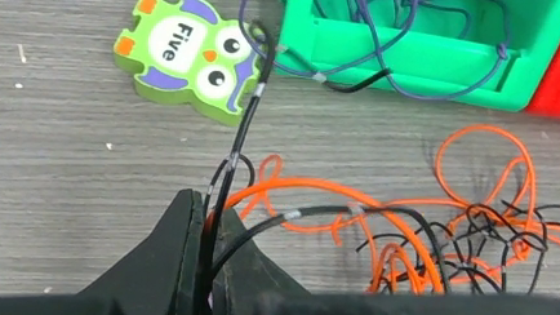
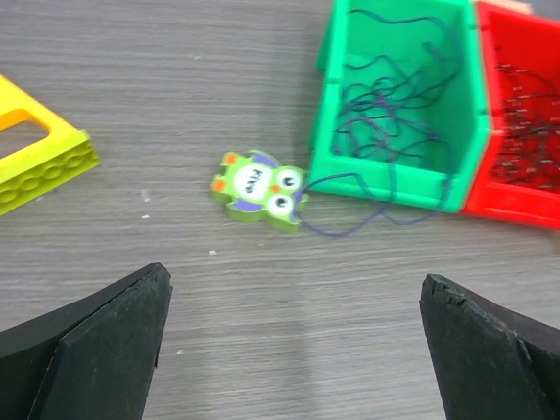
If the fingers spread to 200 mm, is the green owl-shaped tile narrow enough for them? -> Yes
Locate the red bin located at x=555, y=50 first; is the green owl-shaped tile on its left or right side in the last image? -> Left
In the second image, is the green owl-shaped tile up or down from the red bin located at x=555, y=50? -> Down
